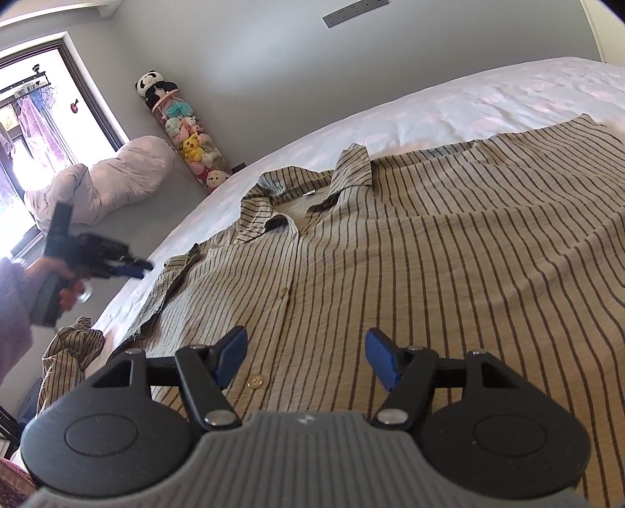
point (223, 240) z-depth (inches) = 20.8
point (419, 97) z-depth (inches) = 30.4
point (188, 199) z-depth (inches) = 78.5
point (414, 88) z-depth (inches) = 54.8
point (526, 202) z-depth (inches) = 8.1
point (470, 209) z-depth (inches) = 9.7
